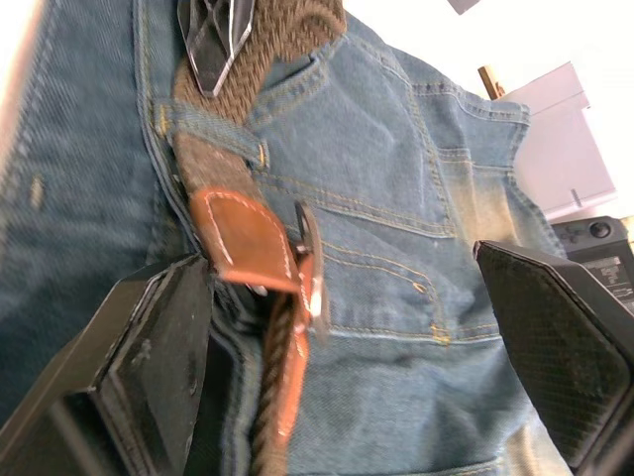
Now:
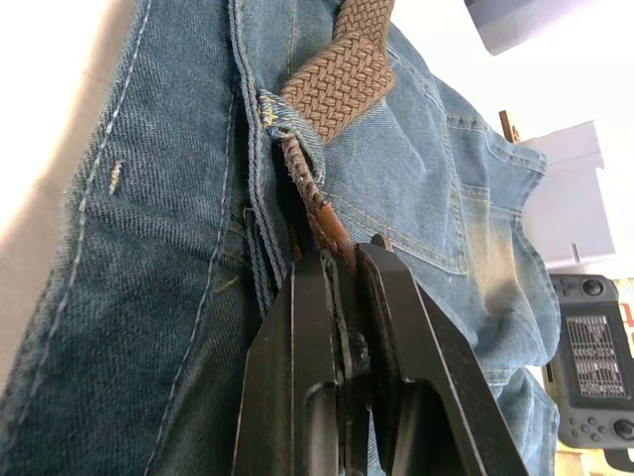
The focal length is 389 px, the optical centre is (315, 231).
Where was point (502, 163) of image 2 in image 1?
[482, 121]
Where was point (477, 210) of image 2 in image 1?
[460, 172]
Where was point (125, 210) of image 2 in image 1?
[48, 222]
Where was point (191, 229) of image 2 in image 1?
[122, 230]
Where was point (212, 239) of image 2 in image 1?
[146, 235]
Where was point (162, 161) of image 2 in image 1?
[83, 172]
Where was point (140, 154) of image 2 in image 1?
[58, 168]
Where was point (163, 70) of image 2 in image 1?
[74, 89]
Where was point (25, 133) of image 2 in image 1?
out of view
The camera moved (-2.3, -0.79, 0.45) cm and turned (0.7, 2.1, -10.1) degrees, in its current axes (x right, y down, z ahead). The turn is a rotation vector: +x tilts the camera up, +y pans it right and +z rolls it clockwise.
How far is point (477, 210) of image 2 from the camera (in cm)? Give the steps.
Same point in image 1: (460, 172)
Lens distortion: small
Corrected for the turn = (460, 172) rotated by (-0.7, -2.1, 10.1) degrees = (451, 202)
Disparity in x = 451 - 477 = -26 px
Pixels from centre = 451 - 315 = 136 px
Depth = (focal length × move right - pixels from centre × move ahead) / disparity = (389 × (-2.3) - 136 × 0.45) / (-26) = (-894.7 - 61.2) / (-26) = -955.9 / (-26) = 36.8 cm
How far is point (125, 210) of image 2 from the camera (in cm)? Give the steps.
Same point in image 1: (48, 222)
Lens distortion: small
Corrected for the turn = (48, 222) rotated by (-0.7, -2.1, 10.1) degrees = (32, 177)
Disparity in x = 32 - 125 = -93 px
Pixels from centre = 32 - 315 = -283 px
Depth = (focal length × move right - pixels from centre × move ahead) / disparity = (389 × (-2.3) - (-283) × 0.45) / (-93) = (-894.7 - (-127.35)) / (-93) = -767.35 / (-93) = 8.3 cm
